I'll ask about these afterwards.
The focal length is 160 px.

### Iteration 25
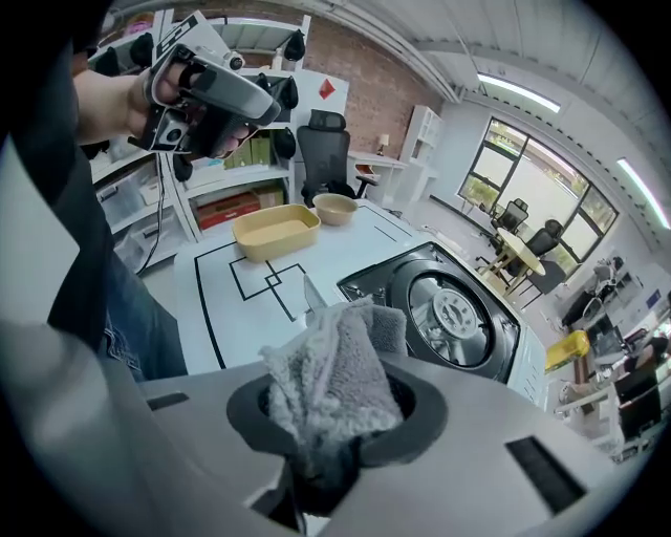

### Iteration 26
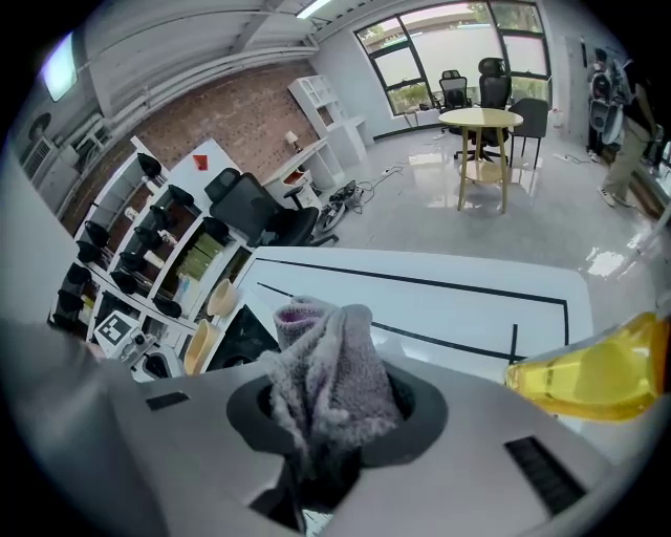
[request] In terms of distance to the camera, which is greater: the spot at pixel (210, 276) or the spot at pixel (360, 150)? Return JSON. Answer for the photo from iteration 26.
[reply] {"result": "spot at pixel (360, 150)"}

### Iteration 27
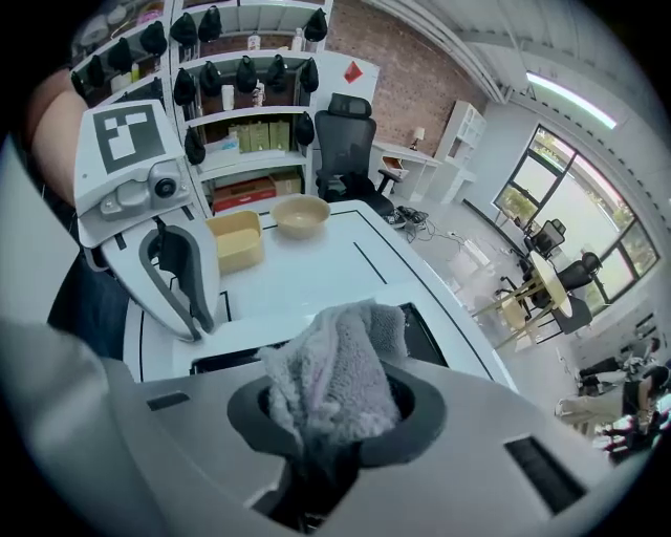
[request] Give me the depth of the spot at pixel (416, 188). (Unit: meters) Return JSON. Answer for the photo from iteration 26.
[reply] {"result_m": 1.59}
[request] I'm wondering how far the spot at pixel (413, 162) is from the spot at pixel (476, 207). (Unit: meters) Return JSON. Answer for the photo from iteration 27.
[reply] {"result_m": 2.37}
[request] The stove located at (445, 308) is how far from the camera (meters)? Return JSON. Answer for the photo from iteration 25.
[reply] {"result_m": 0.18}
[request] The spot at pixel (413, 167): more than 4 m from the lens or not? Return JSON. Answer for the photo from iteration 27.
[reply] {"result": false}
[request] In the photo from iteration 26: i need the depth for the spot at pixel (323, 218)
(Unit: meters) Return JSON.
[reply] {"result_m": 1.90}
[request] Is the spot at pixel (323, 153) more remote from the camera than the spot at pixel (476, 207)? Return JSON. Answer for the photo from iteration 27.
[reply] {"result": false}
